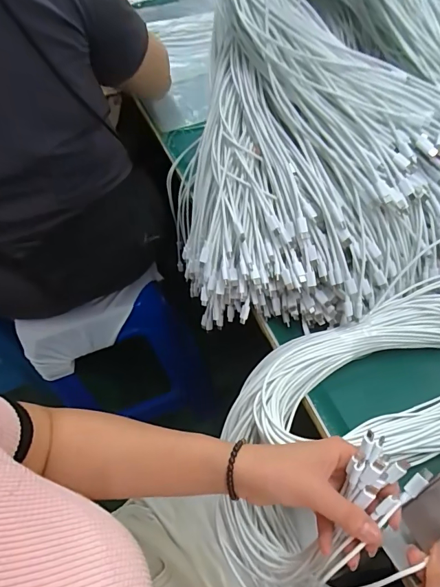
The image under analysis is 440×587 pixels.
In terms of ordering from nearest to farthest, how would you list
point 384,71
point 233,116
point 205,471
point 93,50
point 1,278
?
point 205,471
point 384,71
point 233,116
point 93,50
point 1,278

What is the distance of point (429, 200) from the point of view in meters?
0.415

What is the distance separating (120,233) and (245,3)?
0.395 m

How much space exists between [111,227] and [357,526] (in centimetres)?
61.0

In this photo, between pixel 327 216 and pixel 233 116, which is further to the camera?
pixel 233 116

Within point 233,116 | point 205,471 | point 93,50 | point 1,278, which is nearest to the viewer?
point 205,471

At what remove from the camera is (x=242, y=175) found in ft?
1.570

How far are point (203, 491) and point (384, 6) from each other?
0.611m

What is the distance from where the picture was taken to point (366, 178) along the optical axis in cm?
41.9

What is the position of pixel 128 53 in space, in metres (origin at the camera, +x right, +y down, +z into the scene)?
(-0.133, -0.366, 0.691)

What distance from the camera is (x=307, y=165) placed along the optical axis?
442mm

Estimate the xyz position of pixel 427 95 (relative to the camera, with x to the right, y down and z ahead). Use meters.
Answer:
(0.224, -0.209, 0.427)

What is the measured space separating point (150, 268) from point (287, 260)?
56.4cm

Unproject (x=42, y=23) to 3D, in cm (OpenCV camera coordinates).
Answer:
(-21.7, -33.8, 58.5)

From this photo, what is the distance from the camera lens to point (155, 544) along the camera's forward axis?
424mm

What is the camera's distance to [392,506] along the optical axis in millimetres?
278

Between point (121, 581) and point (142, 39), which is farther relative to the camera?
point (142, 39)

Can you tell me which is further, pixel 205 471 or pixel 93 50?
pixel 93 50

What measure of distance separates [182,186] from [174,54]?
1.787 feet

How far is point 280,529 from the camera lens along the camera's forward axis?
0.422 m

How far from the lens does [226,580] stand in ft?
1.399

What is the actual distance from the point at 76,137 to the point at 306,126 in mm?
376

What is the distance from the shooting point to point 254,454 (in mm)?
318
